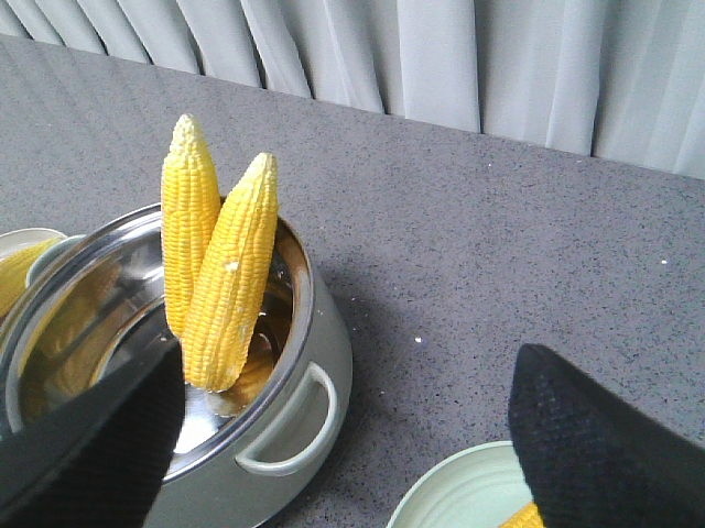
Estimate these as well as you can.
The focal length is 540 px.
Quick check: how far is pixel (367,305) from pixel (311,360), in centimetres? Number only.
17.8
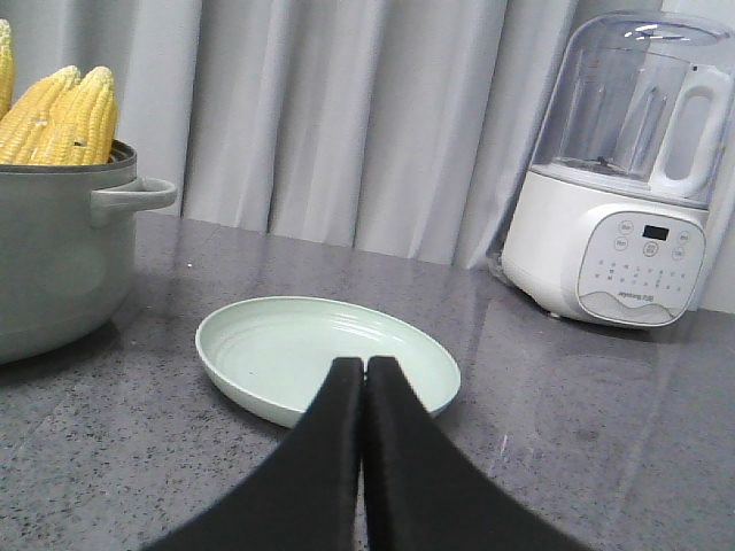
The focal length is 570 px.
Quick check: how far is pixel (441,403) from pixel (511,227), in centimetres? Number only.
45.5
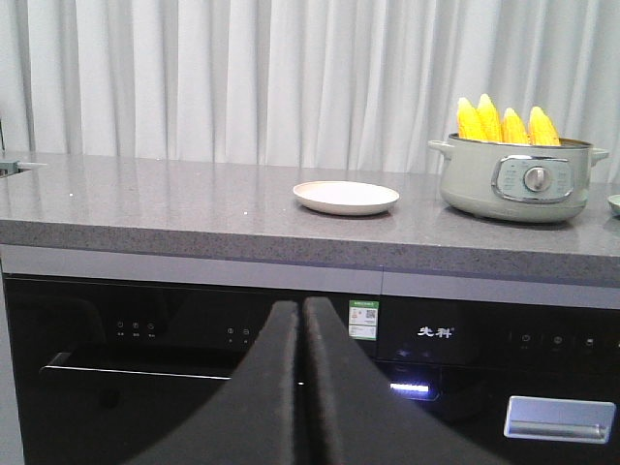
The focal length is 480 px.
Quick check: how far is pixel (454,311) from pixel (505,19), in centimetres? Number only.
82.1
